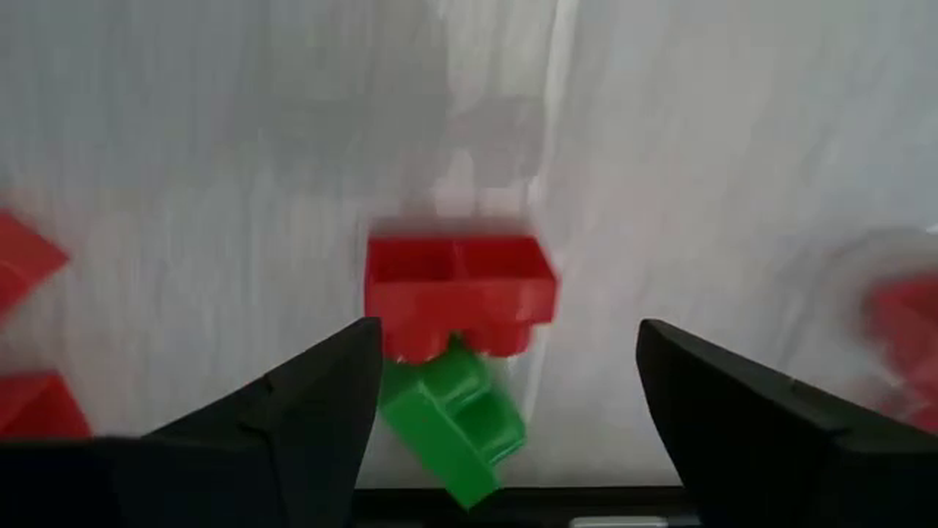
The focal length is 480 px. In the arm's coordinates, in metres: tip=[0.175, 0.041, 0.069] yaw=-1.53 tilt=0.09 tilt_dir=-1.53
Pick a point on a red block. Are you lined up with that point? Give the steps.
Red block: at (471, 285)
Where the gripper would land: (482, 256)
Error right in the image ~ -0.004 m
Error up in the image ~ -0.006 m
Image right, in the arm's axes = (cos(yaw), sin(yaw)) = (cos(-1.53), sin(-1.53)) = (0.041, -0.999)
Image up, in the arm's axes = (-sin(yaw), cos(yaw)) = (0.999, 0.041)
Move = error right * image right + error up * image up = -0.004 * (0.041, -0.999) + (-0.006) * (0.999, 0.041) = (-0.006, 0.004) m
Target = tip + move = (0.175, 0.041) + (-0.006, 0.004) = (0.169, 0.045) m
Length of the move = sqrt((-0.006)**2 + 0.004**2) = 0.007 m
Lined up (within 0.02 m)? 0.007 < 0.02, so yes
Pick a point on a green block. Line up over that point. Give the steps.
Green block: at (455, 418)
Where the gripper would land: (482, 256)
Error right in the image ~ -0.010 m
Error up in the image ~ -0.069 m
Image right, in the arm's axes = (cos(yaw), sin(yaw)) = (cos(-1.53), sin(-1.53)) = (0.041, -0.999)
Image up, in the arm's axes = (-sin(yaw), cos(yaw)) = (0.999, 0.041)
Move = error right * image right + error up * image up = -0.010 * (0.041, -0.999) + (-0.069) * (0.999, 0.041) = (-0.069, 0.007) m
Target = tip + move = (0.175, 0.041) + (-0.069, 0.007) = (0.106, 0.048) m
Length of the move = sqrt((-0.069)**2 + 0.007**2) = 0.069 m
Lined up already (within 0.02 m)? 0.069 >= 0.02, so no
